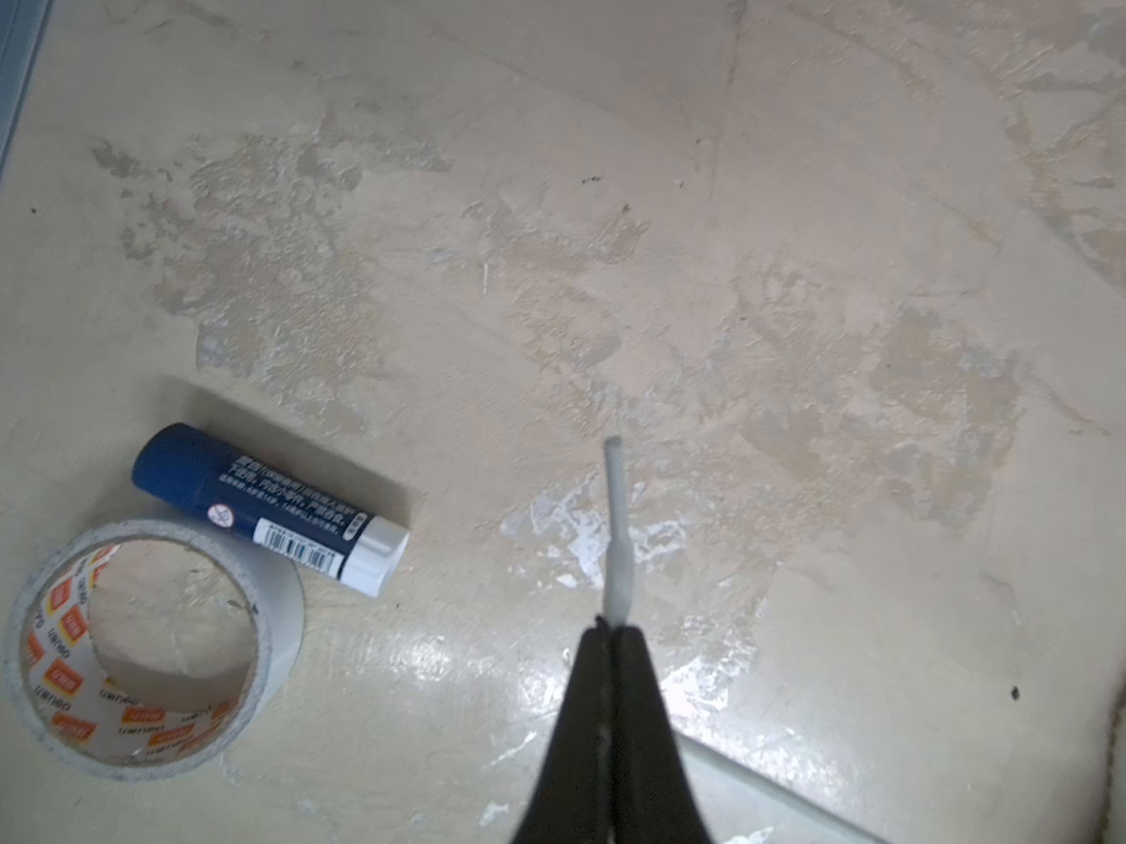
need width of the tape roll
9.2 centimeters
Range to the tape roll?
20.0 centimeters
